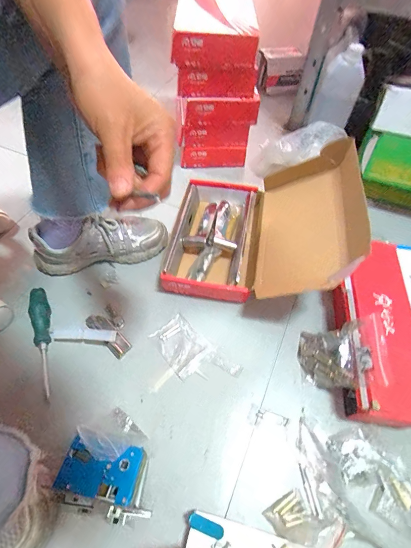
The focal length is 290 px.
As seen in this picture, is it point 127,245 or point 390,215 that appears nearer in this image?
point 127,245

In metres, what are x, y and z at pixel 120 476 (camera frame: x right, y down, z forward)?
(-0.100, 0.239, 0.346)

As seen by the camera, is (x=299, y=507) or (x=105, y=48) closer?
(x=105, y=48)

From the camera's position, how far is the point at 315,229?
0.527 metres

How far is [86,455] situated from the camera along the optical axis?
0.354 meters

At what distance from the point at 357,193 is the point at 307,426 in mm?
351

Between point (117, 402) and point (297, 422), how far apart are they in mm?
265

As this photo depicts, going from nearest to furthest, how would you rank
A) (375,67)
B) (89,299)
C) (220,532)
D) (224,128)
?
(220,532), (89,299), (224,128), (375,67)

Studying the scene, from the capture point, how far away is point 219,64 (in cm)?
54.1

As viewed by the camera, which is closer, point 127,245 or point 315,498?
point 315,498

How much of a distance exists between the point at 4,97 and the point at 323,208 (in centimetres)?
48.2

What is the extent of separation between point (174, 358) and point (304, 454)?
0.228 meters

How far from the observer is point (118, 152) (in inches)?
7.99

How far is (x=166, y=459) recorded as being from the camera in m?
0.404

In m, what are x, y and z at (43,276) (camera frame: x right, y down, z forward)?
(-0.305, 0.004, 0.551)

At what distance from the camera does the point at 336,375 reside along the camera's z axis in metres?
0.423

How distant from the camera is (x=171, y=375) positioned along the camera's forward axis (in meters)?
0.462

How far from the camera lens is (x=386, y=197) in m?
0.651

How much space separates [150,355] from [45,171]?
12.44 inches

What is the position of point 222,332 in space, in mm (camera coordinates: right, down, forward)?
(29, 99, 498)

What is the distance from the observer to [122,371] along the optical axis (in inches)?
18.31

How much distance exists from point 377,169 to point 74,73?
62.1cm

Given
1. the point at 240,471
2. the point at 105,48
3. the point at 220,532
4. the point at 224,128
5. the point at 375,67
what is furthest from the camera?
the point at 375,67
